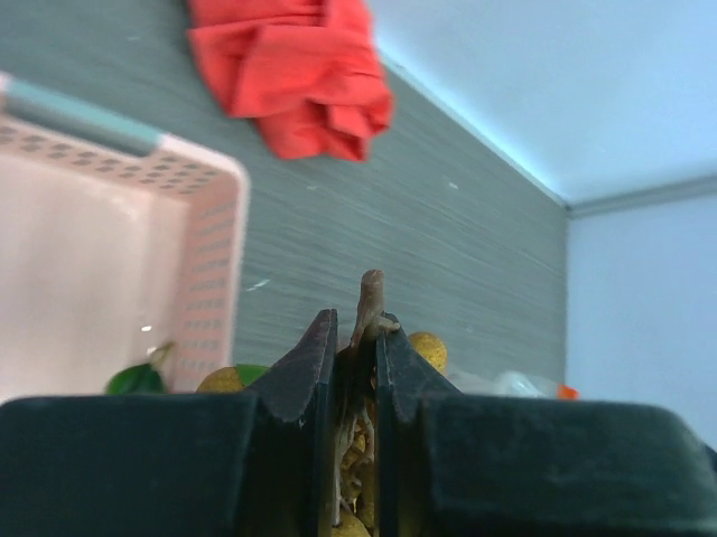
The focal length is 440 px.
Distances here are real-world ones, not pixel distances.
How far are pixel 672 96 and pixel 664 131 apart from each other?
0.091 meters

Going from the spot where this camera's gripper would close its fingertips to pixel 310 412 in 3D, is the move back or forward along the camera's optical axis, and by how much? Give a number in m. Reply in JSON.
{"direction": "back", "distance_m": 0.080}

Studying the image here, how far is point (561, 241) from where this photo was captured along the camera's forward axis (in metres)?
0.890

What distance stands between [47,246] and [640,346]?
0.906 meters

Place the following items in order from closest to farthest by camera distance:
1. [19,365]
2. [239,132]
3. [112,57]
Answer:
[19,365] → [112,57] → [239,132]

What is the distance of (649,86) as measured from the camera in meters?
0.602

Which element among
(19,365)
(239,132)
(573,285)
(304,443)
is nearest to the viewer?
(304,443)

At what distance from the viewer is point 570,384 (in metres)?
0.848

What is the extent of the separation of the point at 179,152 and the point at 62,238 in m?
0.109

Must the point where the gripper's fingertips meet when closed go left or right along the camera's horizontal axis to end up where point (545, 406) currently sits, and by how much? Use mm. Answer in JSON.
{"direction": "right", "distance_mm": 17}

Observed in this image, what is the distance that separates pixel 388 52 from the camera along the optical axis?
1.931 ft

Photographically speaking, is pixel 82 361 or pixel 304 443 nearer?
pixel 304 443

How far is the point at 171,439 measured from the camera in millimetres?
32

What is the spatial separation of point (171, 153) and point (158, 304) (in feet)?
0.409

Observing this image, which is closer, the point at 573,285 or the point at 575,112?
the point at 575,112

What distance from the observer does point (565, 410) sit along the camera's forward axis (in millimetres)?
33

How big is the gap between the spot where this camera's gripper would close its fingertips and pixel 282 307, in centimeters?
28.9

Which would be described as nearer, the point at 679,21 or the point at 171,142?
the point at 171,142

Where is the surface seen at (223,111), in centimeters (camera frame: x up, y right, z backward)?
(14.9, -12.7, -40.8)

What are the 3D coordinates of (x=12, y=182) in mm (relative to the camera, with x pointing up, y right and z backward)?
(60, -235, -294)

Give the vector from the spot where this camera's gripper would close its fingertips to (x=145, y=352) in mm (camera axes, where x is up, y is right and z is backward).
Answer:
(-47, -164, -189)

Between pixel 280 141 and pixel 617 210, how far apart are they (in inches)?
30.22

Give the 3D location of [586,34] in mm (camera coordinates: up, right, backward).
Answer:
(289, 278, -530)

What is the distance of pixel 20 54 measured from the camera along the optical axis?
0.307 meters

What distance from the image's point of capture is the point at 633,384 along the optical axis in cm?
79.7

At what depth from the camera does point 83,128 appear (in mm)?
266

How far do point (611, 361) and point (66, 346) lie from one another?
34.50 inches
